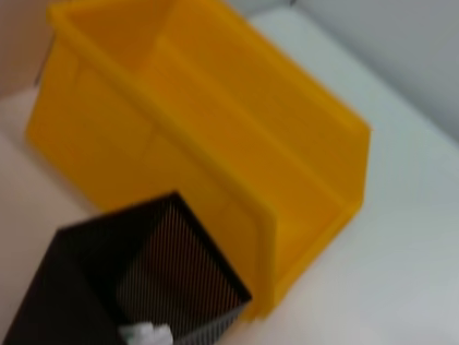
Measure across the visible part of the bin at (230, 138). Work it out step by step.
Actual size ≈ 23.0 cm
Opposite edges: (50, 10), (325, 244)
Apparent size = √((325 - 50)² + (244 - 10)²) = 361 px
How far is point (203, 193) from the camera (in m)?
0.389
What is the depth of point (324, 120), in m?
0.477
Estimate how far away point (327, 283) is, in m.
0.513
